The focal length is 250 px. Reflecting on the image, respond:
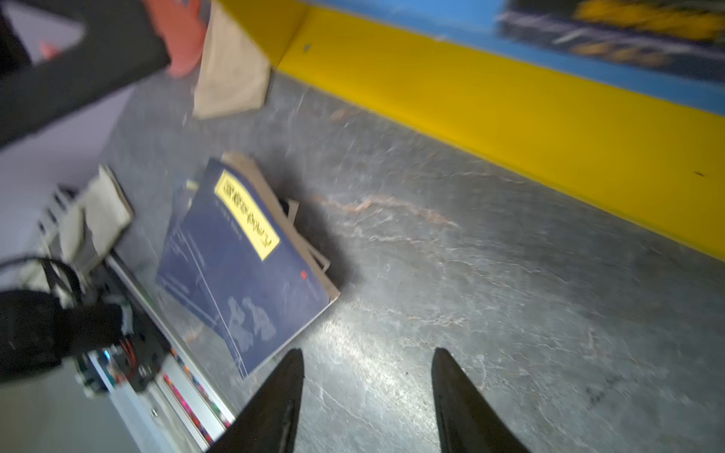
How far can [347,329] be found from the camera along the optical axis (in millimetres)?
268

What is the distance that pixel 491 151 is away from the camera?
23.9cm

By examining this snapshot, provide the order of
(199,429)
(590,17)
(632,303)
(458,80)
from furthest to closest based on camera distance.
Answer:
1. (199,429)
2. (458,80)
3. (632,303)
4. (590,17)

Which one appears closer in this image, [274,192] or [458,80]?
[458,80]

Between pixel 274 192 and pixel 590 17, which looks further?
pixel 274 192

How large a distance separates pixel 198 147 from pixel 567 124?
459 mm

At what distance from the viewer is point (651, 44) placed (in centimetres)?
9.0

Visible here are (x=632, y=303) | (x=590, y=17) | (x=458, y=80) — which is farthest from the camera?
(x=458, y=80)

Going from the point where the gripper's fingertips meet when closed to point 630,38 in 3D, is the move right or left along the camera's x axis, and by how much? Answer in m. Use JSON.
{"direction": "right", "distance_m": 0.096}

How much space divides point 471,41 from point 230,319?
0.321 meters

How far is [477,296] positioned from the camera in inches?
9.22

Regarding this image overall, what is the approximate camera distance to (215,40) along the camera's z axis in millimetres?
400

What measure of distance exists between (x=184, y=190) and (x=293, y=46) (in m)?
0.225

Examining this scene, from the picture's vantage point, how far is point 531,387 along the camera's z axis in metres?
0.211

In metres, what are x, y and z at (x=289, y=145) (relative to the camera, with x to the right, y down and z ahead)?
(-0.100, -0.089, 0.330)

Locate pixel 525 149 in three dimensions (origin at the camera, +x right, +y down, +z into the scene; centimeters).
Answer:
(14.4, -5.8, 23.0)

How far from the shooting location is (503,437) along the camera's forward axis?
55mm

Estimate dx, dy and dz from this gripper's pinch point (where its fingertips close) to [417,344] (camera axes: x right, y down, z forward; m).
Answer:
(0.050, 0.063, 0.150)

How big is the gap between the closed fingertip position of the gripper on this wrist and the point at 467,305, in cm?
17.2

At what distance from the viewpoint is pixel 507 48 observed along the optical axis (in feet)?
0.401

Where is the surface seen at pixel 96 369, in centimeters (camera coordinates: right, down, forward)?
(-39.6, 20.8, 37.3)

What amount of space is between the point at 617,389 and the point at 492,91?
0.834ft

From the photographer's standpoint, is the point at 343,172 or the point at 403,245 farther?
the point at 343,172

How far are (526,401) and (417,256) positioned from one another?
0.141 metres

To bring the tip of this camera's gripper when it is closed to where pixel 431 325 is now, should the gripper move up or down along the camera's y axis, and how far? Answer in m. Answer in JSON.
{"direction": "down", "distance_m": 0.045}

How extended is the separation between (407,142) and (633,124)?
0.616 ft

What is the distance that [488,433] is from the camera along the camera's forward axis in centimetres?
5.6
